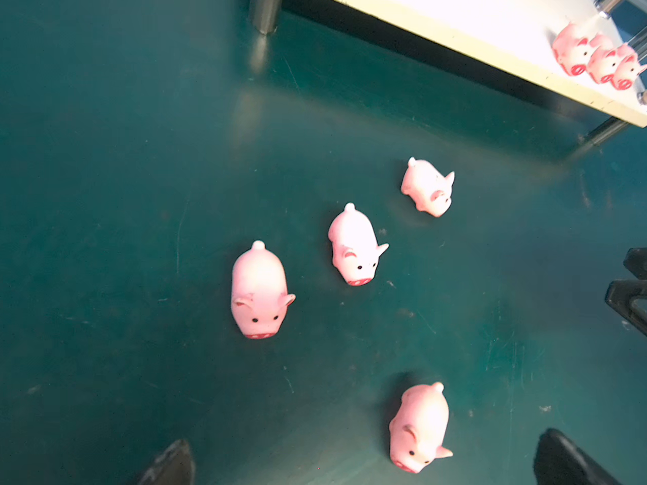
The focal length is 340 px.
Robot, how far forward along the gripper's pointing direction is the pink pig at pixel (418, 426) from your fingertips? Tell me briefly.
Around 7.4 cm to go.
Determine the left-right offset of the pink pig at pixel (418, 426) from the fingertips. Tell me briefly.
From here, 3.4 cm right.
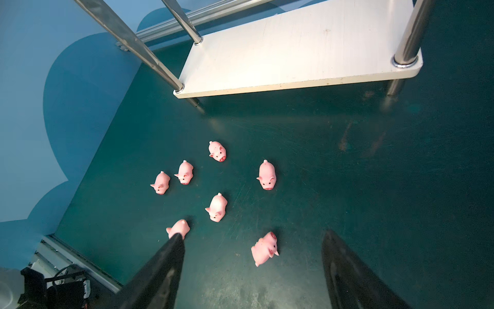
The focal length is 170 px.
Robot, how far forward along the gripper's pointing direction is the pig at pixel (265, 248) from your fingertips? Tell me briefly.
Around 10.7 cm to go.
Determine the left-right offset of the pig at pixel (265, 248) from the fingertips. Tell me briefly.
From here, 2.8 cm right.
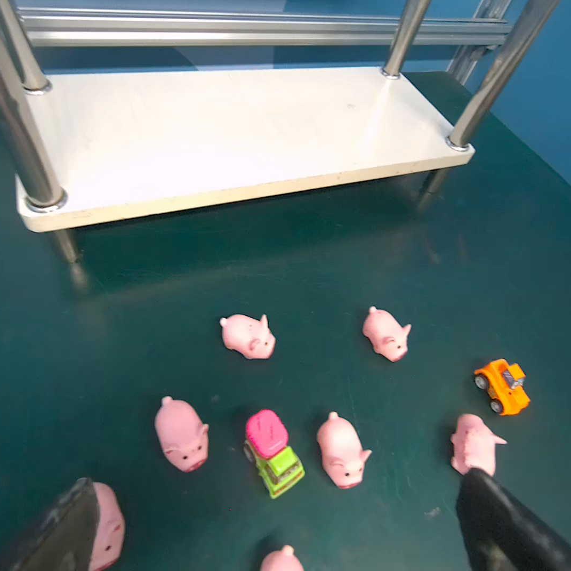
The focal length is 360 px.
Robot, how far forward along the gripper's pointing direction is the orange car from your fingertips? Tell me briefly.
Around 19.4 cm to go.
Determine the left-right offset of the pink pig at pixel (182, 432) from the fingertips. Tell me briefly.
From here, 6.3 cm left.
